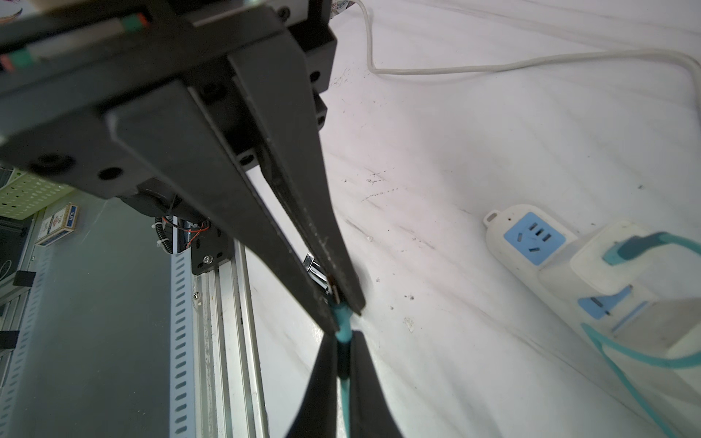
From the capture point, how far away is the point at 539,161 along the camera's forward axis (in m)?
0.26

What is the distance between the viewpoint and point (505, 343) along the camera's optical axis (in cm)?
21.7

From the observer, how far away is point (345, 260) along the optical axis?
82 mm

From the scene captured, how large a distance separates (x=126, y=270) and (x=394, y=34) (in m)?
0.60

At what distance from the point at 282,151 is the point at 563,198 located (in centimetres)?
29.0

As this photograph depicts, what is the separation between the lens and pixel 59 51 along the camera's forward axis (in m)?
0.06

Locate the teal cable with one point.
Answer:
[344,335]

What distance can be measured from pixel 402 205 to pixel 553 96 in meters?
0.20

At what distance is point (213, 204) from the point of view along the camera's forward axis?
6.5cm

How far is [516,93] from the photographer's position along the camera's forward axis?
29.6cm

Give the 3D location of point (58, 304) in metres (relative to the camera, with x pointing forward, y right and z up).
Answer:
(0.464, -0.538, -0.169)

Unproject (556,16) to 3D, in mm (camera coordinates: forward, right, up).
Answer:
(313, 276, 231)

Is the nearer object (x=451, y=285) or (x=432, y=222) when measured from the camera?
(x=451, y=285)

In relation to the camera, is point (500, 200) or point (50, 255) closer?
point (500, 200)

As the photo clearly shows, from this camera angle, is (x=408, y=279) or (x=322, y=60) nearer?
(x=322, y=60)

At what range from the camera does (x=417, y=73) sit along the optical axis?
0.36 meters

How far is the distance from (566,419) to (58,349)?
0.70 metres

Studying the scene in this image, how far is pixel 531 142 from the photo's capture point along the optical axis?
0.27m
